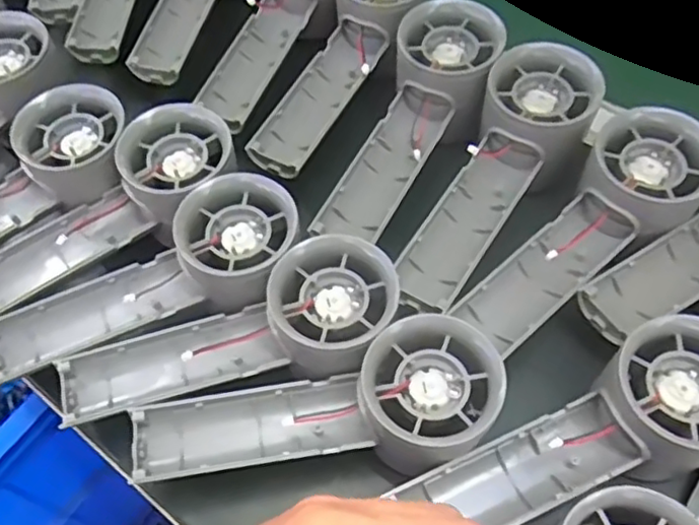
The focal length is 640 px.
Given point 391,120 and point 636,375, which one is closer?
point 636,375

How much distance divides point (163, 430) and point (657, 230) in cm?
25.2

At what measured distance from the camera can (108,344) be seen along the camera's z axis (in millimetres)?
295

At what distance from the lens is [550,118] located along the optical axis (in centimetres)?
34.1

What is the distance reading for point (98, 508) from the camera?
1.754ft

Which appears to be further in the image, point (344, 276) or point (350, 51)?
point (350, 51)

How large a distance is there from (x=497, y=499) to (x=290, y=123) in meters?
0.230

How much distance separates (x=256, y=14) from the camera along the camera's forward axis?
41.5 centimetres

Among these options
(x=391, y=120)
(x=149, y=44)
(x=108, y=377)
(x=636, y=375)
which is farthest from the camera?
(x=149, y=44)

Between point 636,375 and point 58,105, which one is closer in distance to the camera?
point 636,375

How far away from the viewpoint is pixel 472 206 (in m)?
0.346

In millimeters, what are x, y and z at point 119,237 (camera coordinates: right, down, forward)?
(-120, -12, 335)

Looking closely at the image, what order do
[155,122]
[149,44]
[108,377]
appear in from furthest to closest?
1. [149,44]
2. [155,122]
3. [108,377]

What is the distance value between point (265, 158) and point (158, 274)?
0.090 meters

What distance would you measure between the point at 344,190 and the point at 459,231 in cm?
6.4

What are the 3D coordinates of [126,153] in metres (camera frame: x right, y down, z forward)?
(-0.113, -0.054, 0.332)

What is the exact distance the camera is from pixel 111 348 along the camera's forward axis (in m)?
0.294

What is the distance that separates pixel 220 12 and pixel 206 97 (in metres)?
0.090

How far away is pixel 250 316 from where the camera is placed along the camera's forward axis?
306 mm

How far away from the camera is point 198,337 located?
302mm

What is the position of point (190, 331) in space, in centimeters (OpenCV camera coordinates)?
(-7.6, 3.3, 30.1)

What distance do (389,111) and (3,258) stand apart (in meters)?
0.219

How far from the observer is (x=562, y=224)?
33.3 cm
